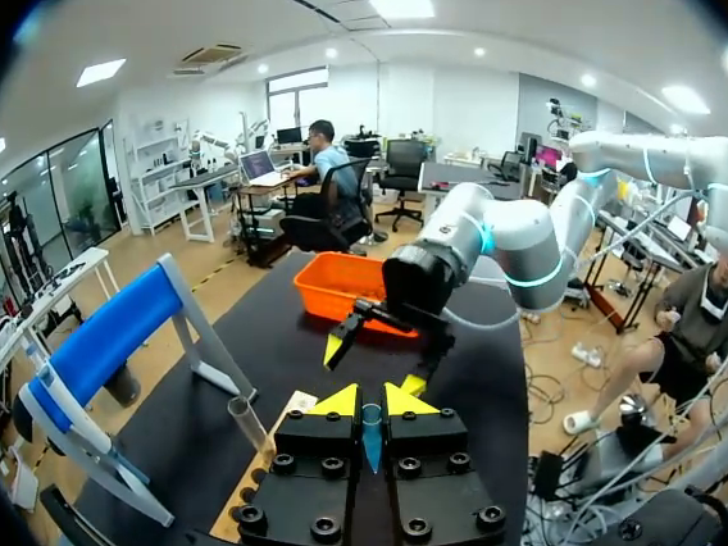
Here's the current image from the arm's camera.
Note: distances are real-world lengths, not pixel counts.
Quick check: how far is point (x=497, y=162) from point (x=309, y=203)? Measured point to point, point (x=497, y=162) and point (x=309, y=203) are 3.83m apart.
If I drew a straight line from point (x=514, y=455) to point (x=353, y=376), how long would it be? Between point (x=514, y=455) and point (x=353, y=376), the distance is 0.32m.
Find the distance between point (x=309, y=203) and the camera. From the viewpoint of this photo, point (x=309, y=203) is 1.71m away.
